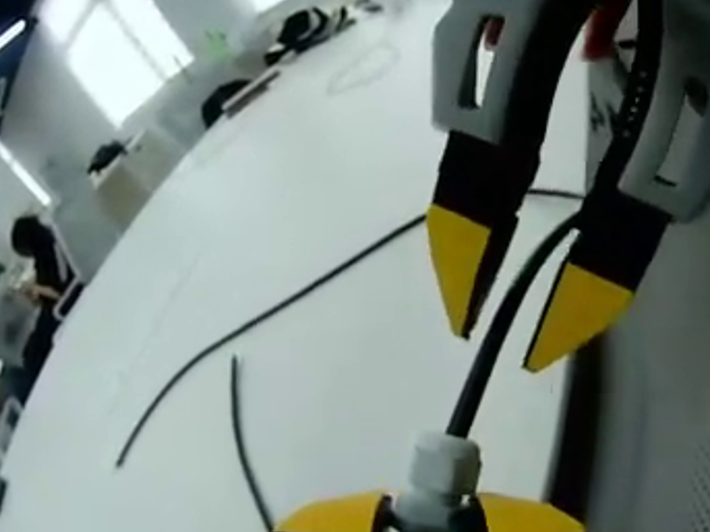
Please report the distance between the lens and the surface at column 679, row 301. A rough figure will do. around 23 cm
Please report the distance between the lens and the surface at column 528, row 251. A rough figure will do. around 32 cm
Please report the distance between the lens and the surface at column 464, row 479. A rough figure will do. around 10 cm
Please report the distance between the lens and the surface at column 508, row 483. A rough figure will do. around 22 cm
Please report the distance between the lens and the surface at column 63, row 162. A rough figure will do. around 355 cm
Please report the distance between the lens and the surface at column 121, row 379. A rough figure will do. around 58 cm
